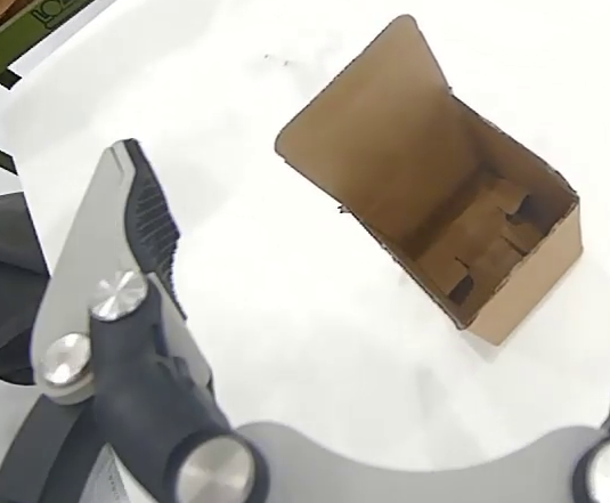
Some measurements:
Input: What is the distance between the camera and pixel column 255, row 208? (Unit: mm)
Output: 436 millimeters.
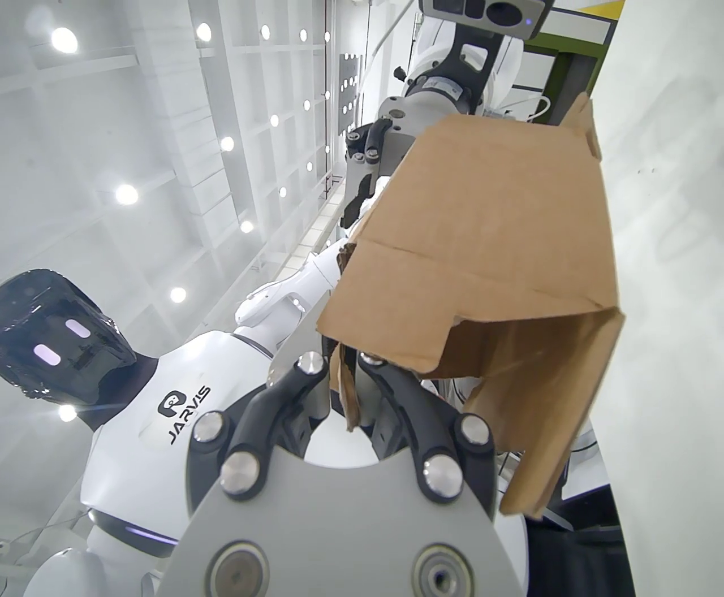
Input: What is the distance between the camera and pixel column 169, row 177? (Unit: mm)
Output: 3951 millimeters.
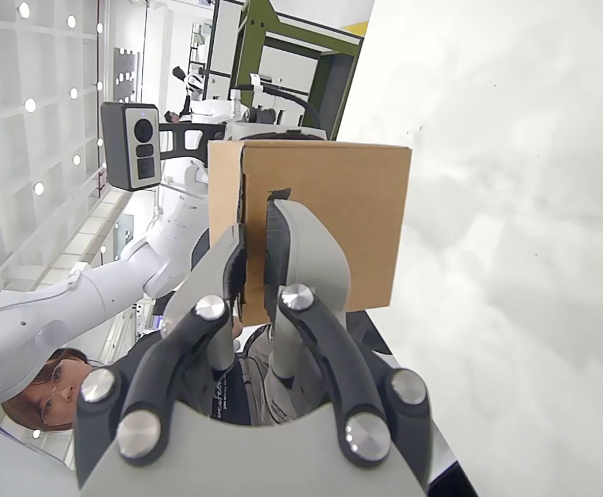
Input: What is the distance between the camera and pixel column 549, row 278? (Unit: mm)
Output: 234 millimeters.
